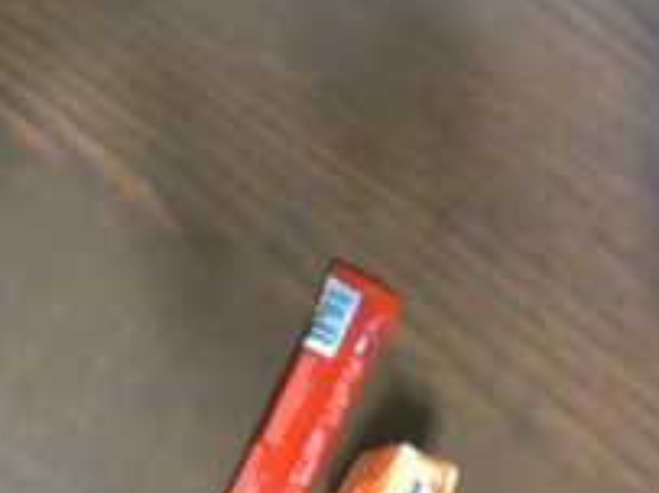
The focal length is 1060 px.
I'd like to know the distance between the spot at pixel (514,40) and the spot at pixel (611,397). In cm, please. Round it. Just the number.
17

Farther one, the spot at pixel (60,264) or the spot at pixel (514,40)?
spot at pixel (514,40)

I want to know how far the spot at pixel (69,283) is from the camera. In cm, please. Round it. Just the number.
43

